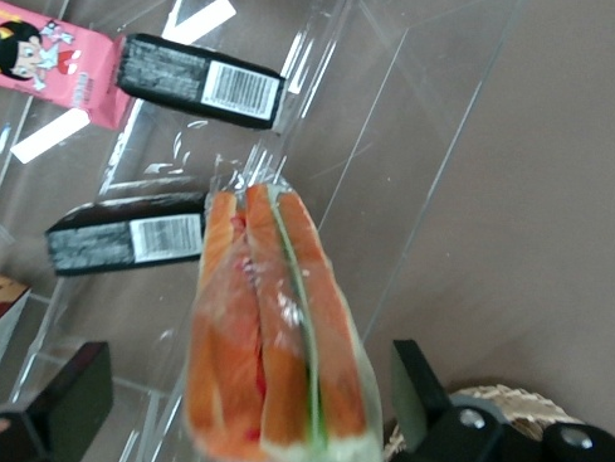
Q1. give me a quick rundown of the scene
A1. Wrist view with two black gripper fingers at the bottom and a clear-wrapped orange and green food item between them. Two dark packs with barcodes and a pink cartoon packet sit on clear plastic trays or dividers at the left. The surface is brownish grey, with a bit of woven straw showing at the bottom right.

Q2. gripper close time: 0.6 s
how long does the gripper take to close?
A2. The gripper close time is 0.6 s.

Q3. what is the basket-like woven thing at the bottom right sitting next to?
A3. It's next to the right gripper finger, partly hidden behind it.

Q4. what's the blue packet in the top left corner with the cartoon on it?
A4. The packet with the cartoon character in the top left is pink, not blue.

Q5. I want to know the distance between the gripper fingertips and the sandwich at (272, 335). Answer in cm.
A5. 1.4 centimeters.

